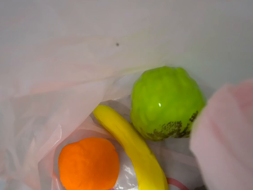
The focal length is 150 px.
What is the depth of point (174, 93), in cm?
13.9
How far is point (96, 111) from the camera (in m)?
0.210
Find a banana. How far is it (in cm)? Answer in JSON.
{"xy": [143, 166], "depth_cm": 17.0}
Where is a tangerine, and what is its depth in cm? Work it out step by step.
Position in the image: (88, 166)
Edges: (59, 169), (119, 160)
Apparent size = √((119 - 59)² + (169 - 160)²) = 61 px
Physical size ≈ 6.8 cm
Depth = focal length · physical size / apparent size = 150 · 6.8 / 61 = 16.7 cm
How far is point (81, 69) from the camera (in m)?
0.258
